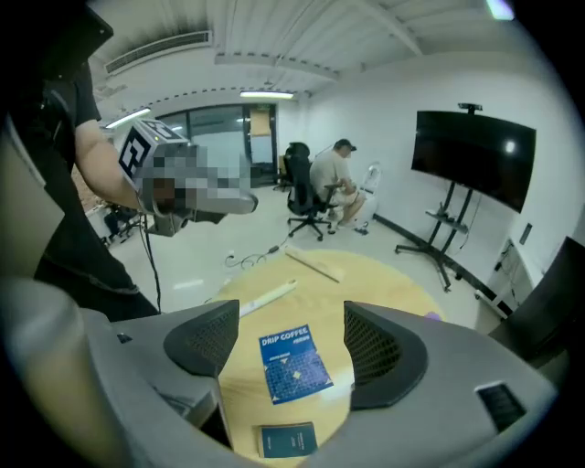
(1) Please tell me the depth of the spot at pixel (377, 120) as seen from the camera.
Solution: 222.6 cm
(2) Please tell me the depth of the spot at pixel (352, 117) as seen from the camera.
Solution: 274.4 cm
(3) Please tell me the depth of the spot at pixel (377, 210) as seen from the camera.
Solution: 295.1 cm
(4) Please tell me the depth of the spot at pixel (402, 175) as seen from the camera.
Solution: 218.3 cm
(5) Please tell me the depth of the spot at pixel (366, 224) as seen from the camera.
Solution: 284.9 cm
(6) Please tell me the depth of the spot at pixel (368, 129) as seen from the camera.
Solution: 250.0 cm
